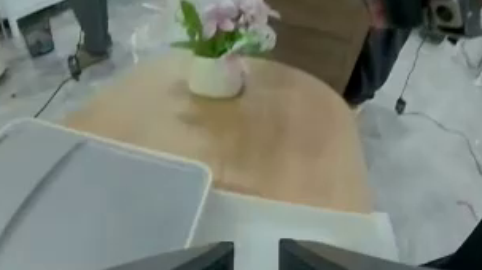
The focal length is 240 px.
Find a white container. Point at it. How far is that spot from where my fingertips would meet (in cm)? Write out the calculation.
Where the fingertips would meet: at (271, 236), depth ≈ 11.0 cm
White container: at (218, 78), depth ≈ 42.8 cm
Ahead = object depth - fingertip depth = 42.8 - 11.0 = 31.8 cm
Right of the fingertips ≈ -7.5 cm
Down from the fingertips ≈ -14.1 cm
Distance = sqrt(ahead^2 + right^2 + down^2) = sqrt(31.8^2 + (-7.5)^2 + (-14.1)^2) = 35.6 cm
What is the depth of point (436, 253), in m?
0.740
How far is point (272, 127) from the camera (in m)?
0.409
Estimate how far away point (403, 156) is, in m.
1.120
